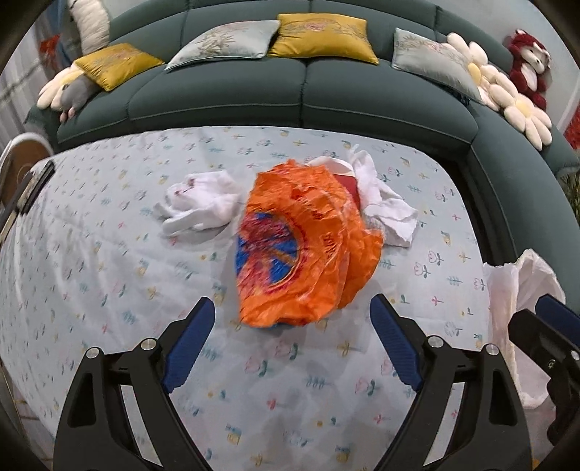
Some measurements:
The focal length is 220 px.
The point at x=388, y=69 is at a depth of 627 millimetres.
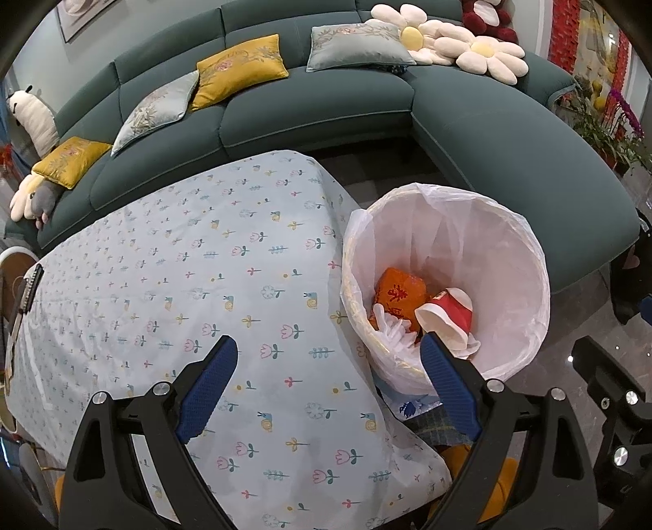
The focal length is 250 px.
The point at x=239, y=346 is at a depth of 245 millimetres.
